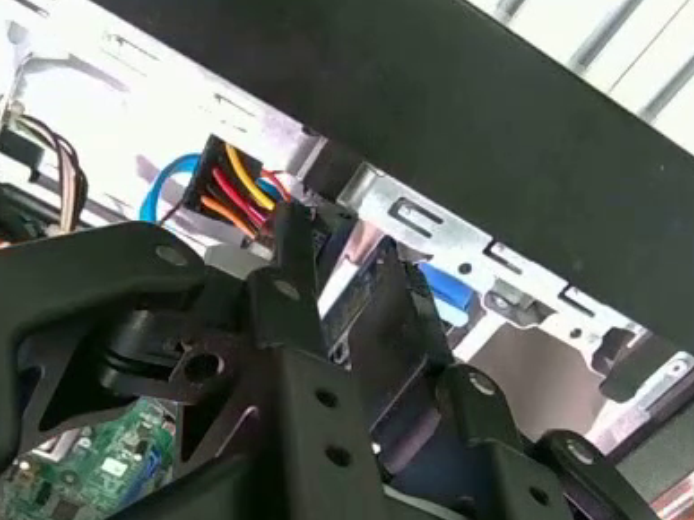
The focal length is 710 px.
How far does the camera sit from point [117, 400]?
Approximately 10.3 cm
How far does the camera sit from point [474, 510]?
Approximately 9.7 cm
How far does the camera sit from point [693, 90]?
Approximately 32.4 cm
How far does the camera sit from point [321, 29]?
Approximately 13.7 cm
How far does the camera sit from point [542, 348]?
Approximately 26.2 cm
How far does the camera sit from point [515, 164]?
Approximately 14.9 cm
